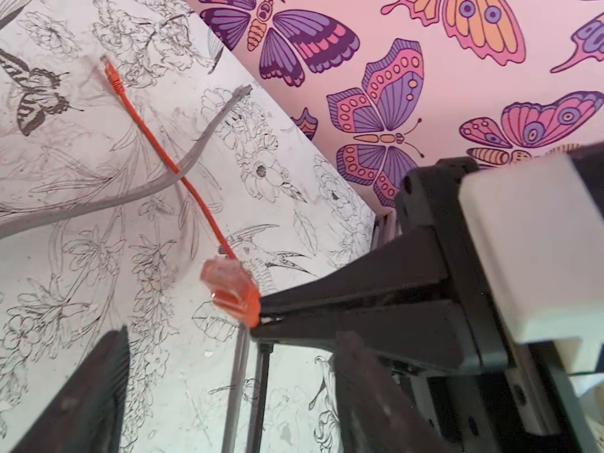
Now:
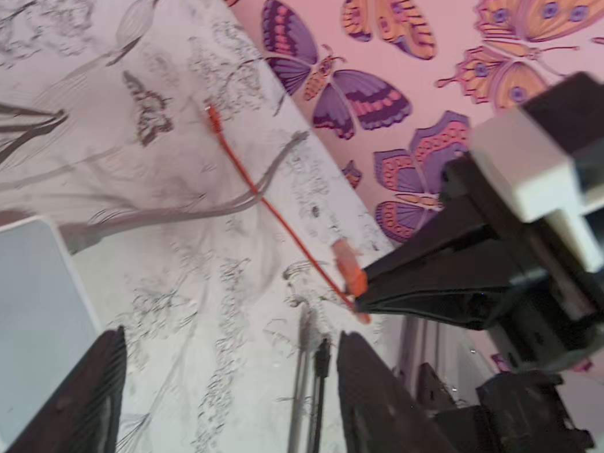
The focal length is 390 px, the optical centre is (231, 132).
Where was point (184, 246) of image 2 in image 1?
[82, 243]
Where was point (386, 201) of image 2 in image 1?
[345, 145]
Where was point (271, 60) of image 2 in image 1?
[207, 12]
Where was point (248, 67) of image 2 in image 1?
[175, 24]
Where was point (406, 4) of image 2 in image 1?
out of view
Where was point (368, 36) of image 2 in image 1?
out of view
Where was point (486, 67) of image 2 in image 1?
out of view
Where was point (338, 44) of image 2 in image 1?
out of view
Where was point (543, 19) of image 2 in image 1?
out of view
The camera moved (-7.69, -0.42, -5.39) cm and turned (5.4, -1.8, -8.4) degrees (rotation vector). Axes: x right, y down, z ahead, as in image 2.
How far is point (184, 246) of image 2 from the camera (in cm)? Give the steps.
Same point in image 1: (82, 243)
Lens distortion: small, but non-square pixels can throw off triangulation
Depth ≈ 35.5 cm
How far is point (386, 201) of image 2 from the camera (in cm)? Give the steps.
Same point in image 1: (345, 145)
Lens distortion: small
With the camera's turn undone = (345, 145) rotated by (-5.4, 1.8, 8.4) degrees = (354, 200)
Parallax in x = 354 - 386 = -32 px
Pixels from centre = 354 - 231 = 123 px
Depth = (focal length * move right - pixels from centre * move ahead) / parallax = (390 * (-7.69) - 123 * (-5.39)) / (-32) = (-2999.1 - (-662.97)) / (-32) = -2336.13 / (-32) = 73.0 cm
